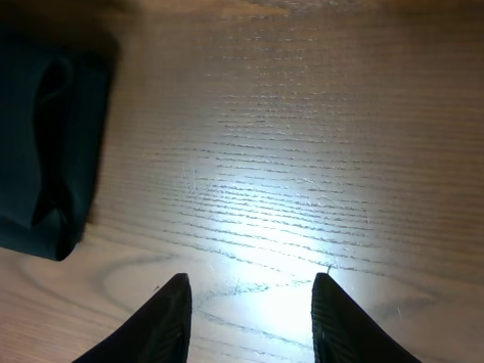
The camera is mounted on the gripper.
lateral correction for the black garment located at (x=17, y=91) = left
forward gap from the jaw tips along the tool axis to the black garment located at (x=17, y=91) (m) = 0.129
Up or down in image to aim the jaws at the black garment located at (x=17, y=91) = up
